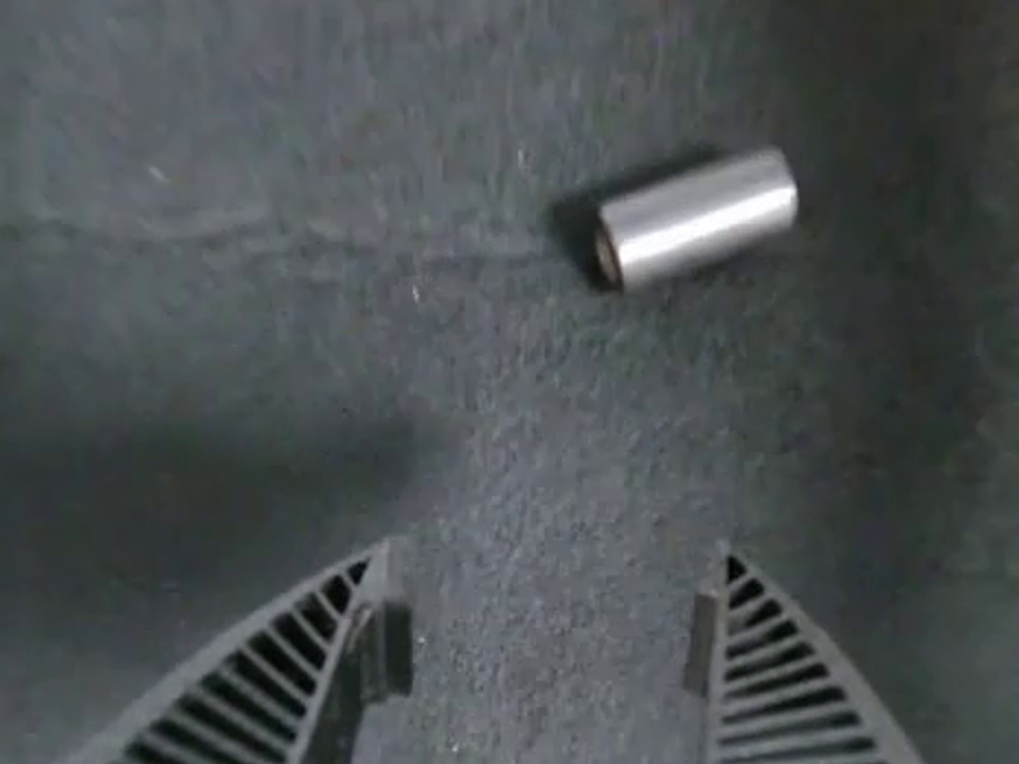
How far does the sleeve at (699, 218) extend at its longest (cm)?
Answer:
3.8 cm.
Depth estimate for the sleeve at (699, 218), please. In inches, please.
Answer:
7.1 in.
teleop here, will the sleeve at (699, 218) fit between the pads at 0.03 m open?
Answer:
Yes.
